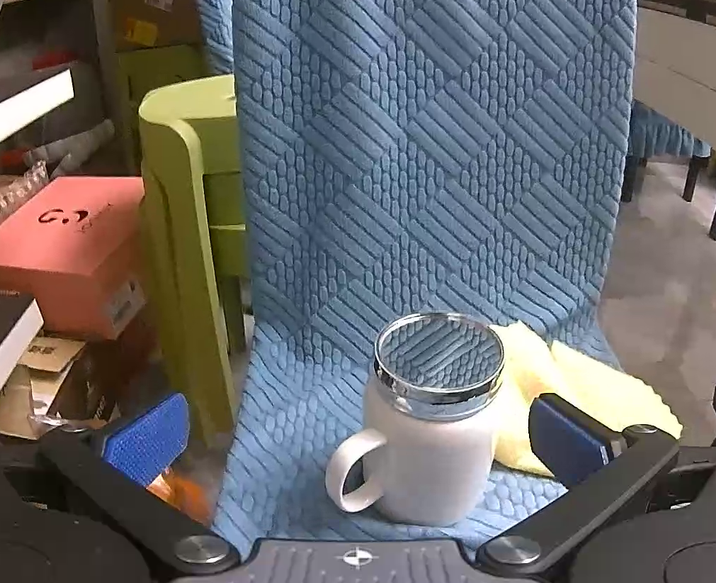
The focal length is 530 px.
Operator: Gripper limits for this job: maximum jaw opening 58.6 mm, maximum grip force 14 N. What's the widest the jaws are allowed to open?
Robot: 58.6 mm
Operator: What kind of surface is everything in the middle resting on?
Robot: A blue textured fabric cover
Operator: What's the range from the camera to the surface at (424, 32), in cm?
Robot: 37.3 centimeters.
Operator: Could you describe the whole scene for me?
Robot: A gripper with blue pads reaches toward a pale mug with a reflective lid, which sits on quilted blue fabric beside a crumpled yellow cloth. To the left are a green plastic stool or chair and a cluttered stack of boxes, including a salmon-colored one. A grey floor and some dark furniture legs are visible on the right.
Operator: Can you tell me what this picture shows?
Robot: A white mug with a shiny mirrored lid sits between the open jaws of a gripper, with a yellow cloth behind it.
Operator: Give an estimate of the distance between the white mug seen at (423, 425) and the blue chair cover seen at (426, 76). Answer in cm.
Robot: 26.6 centimeters.
Operator: For the surface at (339, 106) and the surface at (78, 472), how much farther from the camera is the first, in cm?
Robot: 31.2 centimeters.
Operator: Which one is more distant from the lens: the blue chair cover seen at (426, 76) or the white mug seen at (423, 425)?
Robot: The blue chair cover.
